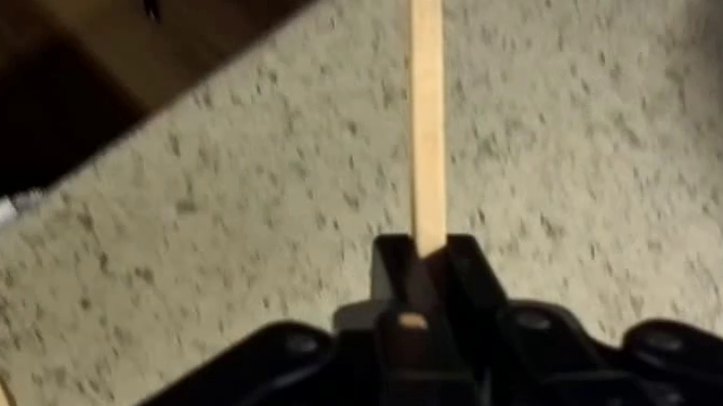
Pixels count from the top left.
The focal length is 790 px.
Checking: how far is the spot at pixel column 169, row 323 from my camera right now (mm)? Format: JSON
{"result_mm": 304}

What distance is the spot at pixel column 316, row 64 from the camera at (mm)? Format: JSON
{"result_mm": 369}

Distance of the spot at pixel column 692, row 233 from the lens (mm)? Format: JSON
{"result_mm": 367}

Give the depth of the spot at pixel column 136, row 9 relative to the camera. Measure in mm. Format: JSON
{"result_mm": 1388}

